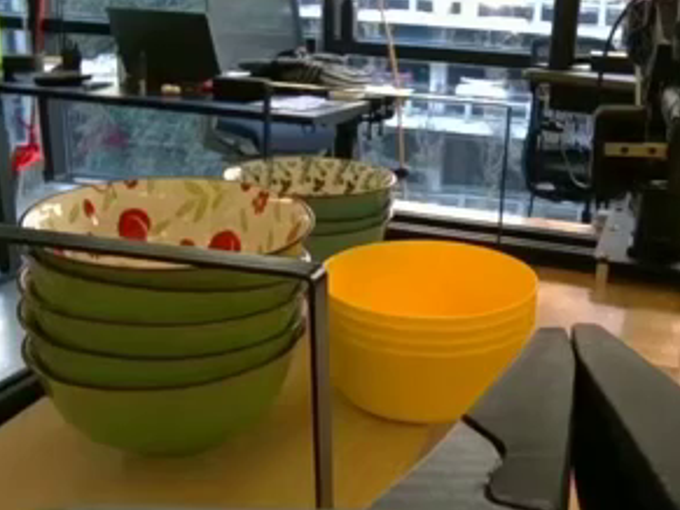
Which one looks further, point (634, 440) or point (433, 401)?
point (433, 401)

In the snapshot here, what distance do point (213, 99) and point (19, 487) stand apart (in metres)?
1.930

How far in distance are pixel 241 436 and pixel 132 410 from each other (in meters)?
0.080

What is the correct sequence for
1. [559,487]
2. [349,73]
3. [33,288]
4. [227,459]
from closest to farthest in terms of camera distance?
[559,487] → [33,288] → [227,459] → [349,73]

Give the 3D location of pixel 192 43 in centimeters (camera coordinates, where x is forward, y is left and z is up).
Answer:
(237.0, 42.5, 63.5)

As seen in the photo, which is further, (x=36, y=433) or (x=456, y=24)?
(x=456, y=24)

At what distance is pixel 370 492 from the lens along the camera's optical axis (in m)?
0.351

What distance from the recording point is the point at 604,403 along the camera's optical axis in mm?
78

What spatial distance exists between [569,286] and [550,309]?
6.6 centimetres

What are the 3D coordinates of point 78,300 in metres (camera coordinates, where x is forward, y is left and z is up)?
(0.320, 0.099, -0.017)

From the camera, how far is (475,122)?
3.153m

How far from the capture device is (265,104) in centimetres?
209.9

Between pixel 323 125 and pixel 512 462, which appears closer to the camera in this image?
pixel 512 462

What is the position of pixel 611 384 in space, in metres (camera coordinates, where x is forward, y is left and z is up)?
(0.080, -0.030, -0.014)

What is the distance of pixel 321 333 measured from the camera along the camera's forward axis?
0.231 meters

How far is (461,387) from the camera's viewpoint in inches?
14.96

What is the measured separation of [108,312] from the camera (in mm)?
317

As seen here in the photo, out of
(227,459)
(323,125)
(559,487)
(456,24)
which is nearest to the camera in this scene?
(559,487)

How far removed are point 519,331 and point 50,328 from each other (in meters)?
0.214

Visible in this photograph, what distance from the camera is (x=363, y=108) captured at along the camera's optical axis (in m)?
2.188

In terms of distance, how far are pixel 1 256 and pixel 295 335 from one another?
293.3cm

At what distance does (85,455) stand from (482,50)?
9.639 feet

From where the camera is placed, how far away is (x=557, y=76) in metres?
1.223
